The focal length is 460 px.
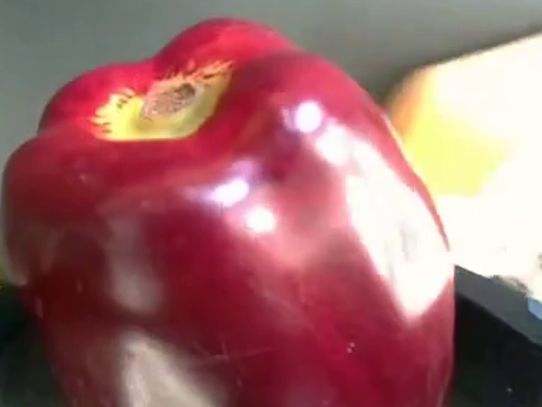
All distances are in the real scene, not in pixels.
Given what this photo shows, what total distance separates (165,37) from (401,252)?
0.161 metres

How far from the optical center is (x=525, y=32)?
0.345 m

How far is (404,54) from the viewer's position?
0.943 feet

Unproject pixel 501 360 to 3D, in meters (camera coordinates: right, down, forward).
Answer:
(0.034, 0.023, 0.074)

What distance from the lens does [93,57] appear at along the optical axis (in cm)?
17.9

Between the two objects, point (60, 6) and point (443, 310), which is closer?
point (443, 310)

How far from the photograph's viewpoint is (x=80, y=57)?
0.176m

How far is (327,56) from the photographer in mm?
253

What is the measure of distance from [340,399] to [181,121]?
1.75 inches

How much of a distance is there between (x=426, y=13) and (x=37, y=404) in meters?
0.280

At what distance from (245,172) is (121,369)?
0.032 meters

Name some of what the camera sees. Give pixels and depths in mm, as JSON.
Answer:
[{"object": "red pepper", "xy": [231, 231], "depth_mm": 56}]

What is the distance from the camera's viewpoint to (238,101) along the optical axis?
66mm

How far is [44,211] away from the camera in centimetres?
6.1

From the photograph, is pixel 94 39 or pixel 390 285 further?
pixel 94 39

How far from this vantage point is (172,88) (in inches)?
2.89

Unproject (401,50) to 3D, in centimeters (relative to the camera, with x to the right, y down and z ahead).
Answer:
(7.6, -9.1, 28.3)
